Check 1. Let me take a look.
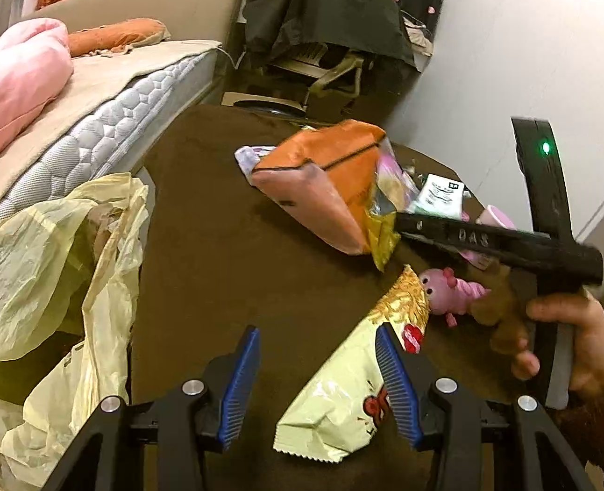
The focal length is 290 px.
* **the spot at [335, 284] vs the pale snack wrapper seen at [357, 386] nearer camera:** The pale snack wrapper seen at [357, 386]
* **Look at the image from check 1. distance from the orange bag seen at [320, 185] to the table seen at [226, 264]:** 0.09 metres
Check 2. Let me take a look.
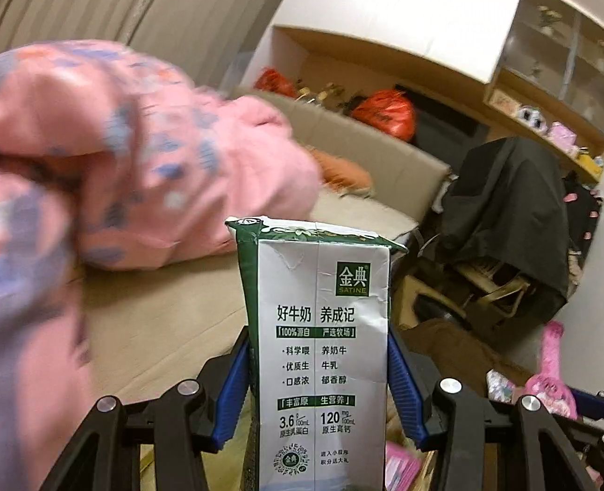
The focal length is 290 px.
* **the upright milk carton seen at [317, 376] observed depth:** 0.10 metres
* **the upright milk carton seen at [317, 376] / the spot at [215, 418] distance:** 0.04 metres
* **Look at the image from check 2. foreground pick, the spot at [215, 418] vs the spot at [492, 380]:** The spot at [215, 418]
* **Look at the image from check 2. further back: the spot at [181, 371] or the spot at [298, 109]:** The spot at [298, 109]
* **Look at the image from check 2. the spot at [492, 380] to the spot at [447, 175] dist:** 1.16 metres
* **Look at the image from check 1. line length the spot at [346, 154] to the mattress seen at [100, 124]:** 0.39 metres
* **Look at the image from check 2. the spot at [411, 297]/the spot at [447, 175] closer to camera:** The spot at [411, 297]
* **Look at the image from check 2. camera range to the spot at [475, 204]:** 1.00 metres
